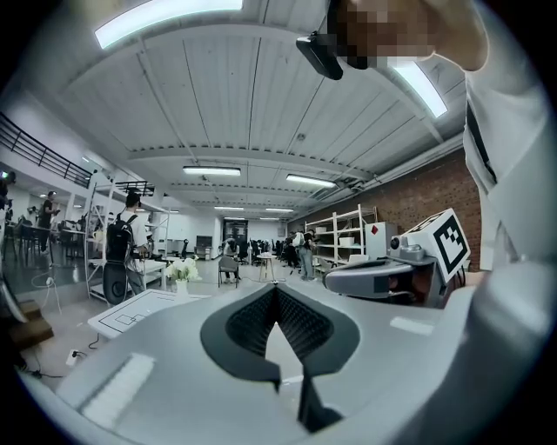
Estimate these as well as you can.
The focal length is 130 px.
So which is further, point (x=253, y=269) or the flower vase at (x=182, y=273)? It would be point (x=253, y=269).
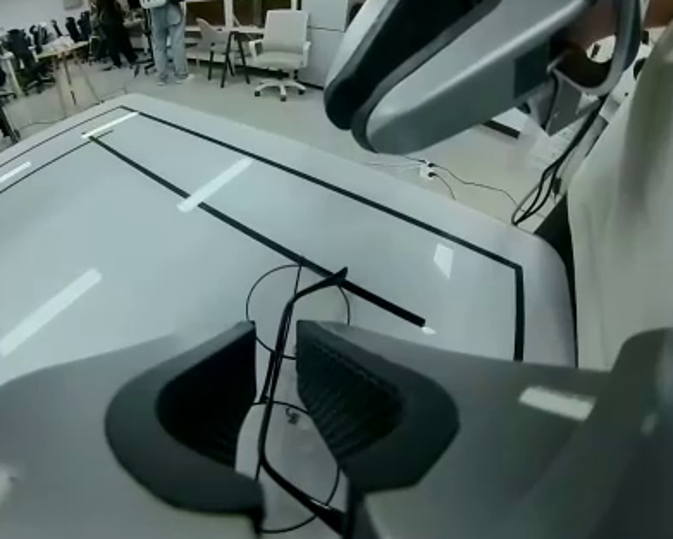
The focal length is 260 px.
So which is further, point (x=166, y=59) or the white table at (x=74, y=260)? It would be point (x=166, y=59).
